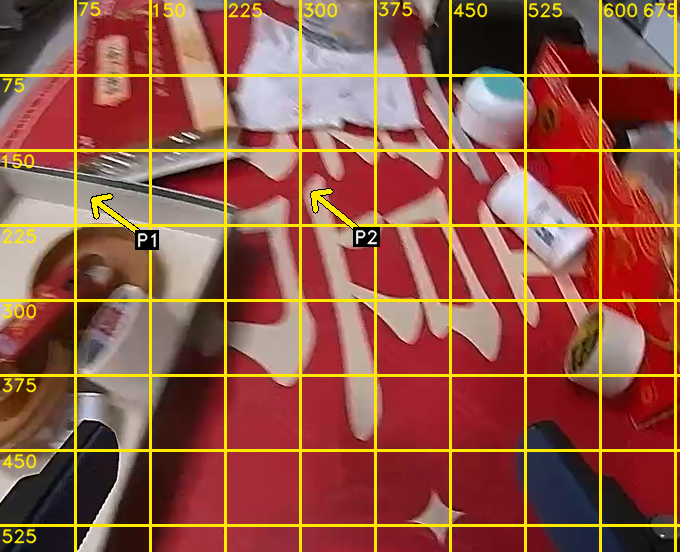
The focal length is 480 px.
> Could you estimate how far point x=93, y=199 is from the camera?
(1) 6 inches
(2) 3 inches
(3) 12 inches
3
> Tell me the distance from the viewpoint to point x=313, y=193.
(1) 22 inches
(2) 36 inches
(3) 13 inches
3
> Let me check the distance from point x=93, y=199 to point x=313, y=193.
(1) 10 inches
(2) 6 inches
2
